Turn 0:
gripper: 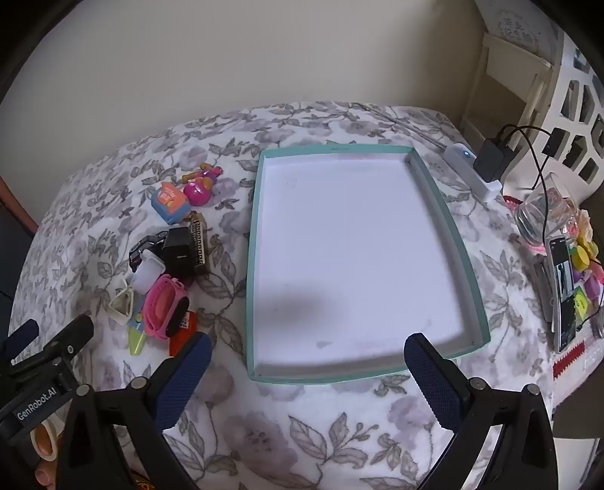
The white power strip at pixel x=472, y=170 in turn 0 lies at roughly 27.7 centimeters from the camera.
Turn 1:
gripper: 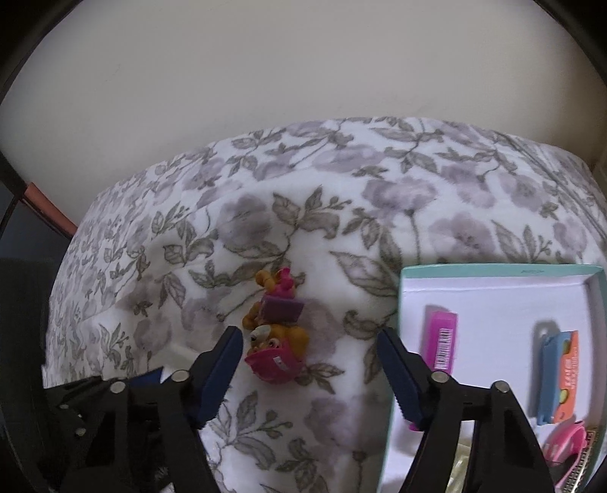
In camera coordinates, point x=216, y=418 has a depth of 14.8 centimeters.
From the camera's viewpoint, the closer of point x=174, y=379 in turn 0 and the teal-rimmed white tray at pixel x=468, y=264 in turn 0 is point x=174, y=379 in turn 0.
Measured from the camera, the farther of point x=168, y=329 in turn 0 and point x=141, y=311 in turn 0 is point x=141, y=311 in turn 0.
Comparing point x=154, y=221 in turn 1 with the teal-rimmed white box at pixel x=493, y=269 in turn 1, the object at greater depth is point x=154, y=221 in turn 1.
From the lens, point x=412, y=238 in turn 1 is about 17.4 centimeters away.
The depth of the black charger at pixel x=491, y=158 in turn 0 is 23.1 centimeters.
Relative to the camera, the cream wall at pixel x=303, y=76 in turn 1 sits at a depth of 24.4 centimeters.
